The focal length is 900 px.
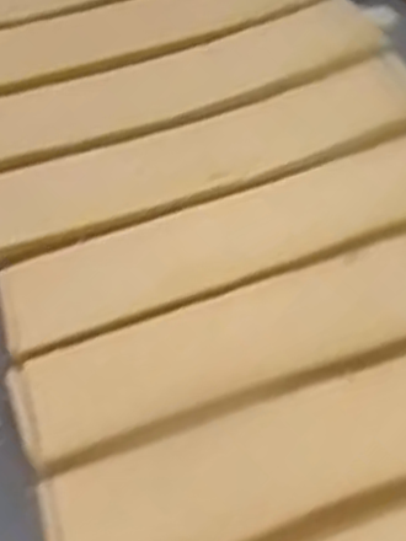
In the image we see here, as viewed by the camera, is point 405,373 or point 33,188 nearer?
point 405,373

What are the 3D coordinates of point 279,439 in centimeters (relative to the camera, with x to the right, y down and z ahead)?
(4.7, 10.3, 57.3)

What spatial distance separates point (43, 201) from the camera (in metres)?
0.726

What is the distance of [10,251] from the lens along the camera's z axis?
0.675 metres

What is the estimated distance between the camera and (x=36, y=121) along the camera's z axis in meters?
0.771

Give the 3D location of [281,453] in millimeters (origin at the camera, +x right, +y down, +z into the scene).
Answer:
(48, 111, 569)

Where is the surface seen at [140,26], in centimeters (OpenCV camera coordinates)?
(-5.9, -23.1, 83.2)

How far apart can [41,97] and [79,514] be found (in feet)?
1.230

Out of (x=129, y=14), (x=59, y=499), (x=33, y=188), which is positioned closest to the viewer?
(x=59, y=499)

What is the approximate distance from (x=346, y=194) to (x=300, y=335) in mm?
123

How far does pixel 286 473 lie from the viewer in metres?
0.565

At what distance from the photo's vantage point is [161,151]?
75.0 centimetres

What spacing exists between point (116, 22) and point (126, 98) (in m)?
0.101

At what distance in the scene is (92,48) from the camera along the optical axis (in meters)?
0.829

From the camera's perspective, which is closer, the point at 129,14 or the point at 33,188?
the point at 33,188

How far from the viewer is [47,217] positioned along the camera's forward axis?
2.379 ft

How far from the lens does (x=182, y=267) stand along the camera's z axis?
655 millimetres

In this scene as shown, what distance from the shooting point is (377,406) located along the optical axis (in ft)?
1.892

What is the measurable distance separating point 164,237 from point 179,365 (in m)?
0.100

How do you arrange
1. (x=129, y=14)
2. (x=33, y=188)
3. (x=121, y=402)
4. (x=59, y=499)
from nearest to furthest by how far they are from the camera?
(x=59, y=499) < (x=121, y=402) < (x=33, y=188) < (x=129, y=14)

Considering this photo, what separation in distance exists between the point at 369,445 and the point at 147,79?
0.387 metres

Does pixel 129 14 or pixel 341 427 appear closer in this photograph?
pixel 341 427

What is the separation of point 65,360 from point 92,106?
25.6 cm
